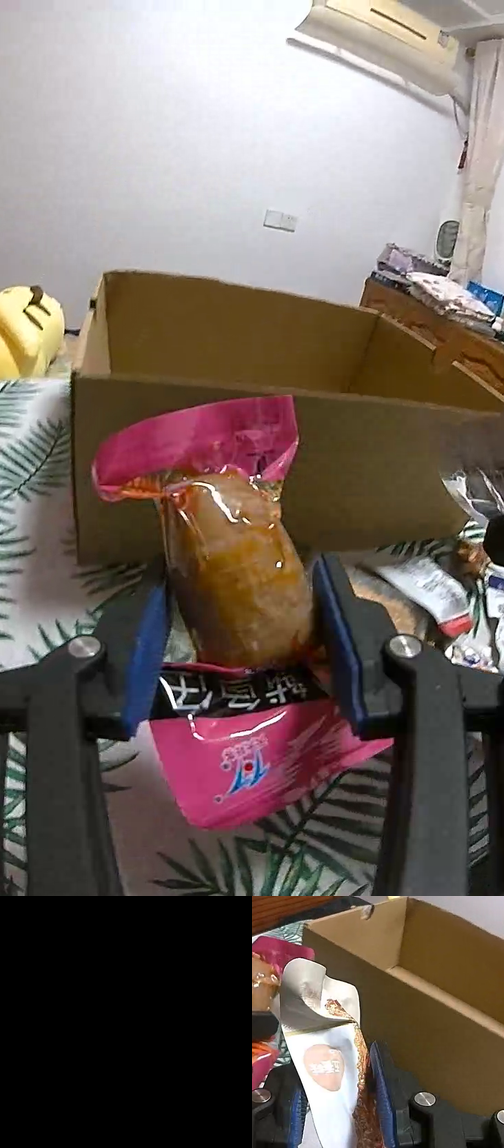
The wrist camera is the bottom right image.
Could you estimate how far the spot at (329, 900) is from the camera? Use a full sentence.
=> The distance from the camera to the spot at (329, 900) is 116.5 centimeters.
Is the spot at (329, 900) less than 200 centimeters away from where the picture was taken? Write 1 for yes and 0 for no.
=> 1
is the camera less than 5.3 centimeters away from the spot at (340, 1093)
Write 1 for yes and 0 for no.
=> 0
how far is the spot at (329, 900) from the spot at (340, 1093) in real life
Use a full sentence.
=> The straight-line distance between the spot at (340, 1093) and the spot at (329, 900) is 122.7 centimeters.
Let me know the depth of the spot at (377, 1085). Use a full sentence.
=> The picture puts the spot at (377, 1085) at a depth of 9.6 centimeters.
